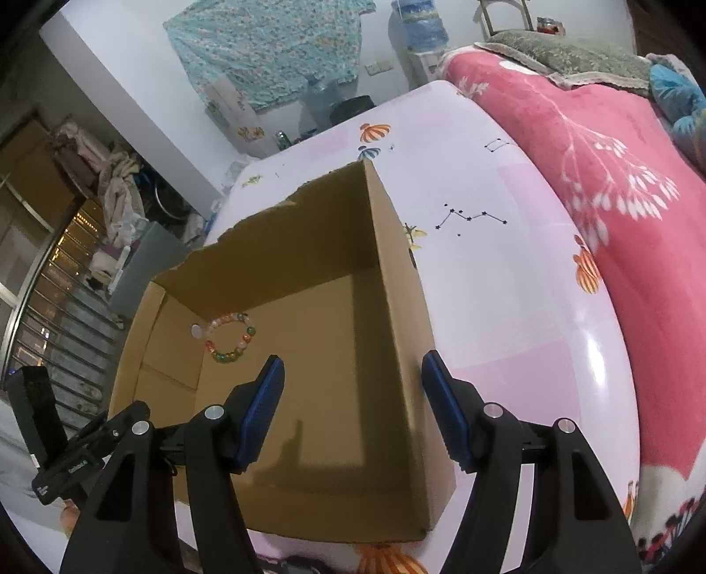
the spot at x=212, y=282 depth from viewpoint - 11.1 in.
nearest to cam (the spot at x=411, y=139|the spot at x=504, y=148) - The spot at x=504, y=148.
the spot at x=499, y=236 observed depth - 8.5 in.
the spot at x=352, y=345 z-depth - 9.1 in.
the spot at x=333, y=161 z distance from camera - 17.3 in.
Euclidean distance the spot at x=411, y=139 to the spot at x=437, y=250 - 8.9 in.
camera range to the spot at x=437, y=250 - 9.8 in.
